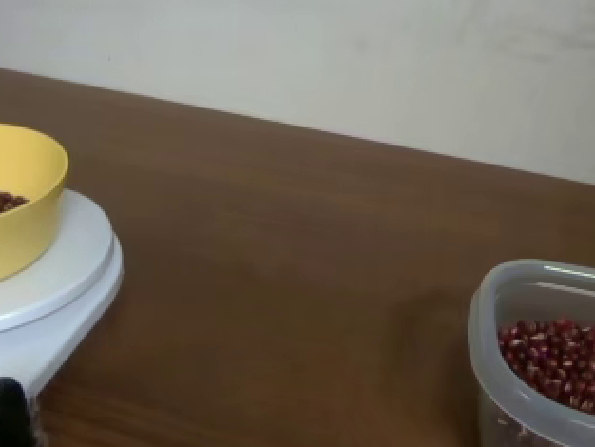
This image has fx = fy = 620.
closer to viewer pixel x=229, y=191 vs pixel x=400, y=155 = pixel x=229, y=191
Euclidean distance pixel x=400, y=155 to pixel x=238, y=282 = 26.5 cm
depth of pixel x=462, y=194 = 55.0 cm
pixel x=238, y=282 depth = 41.1 cm
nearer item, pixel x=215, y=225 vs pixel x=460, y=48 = pixel x=215, y=225
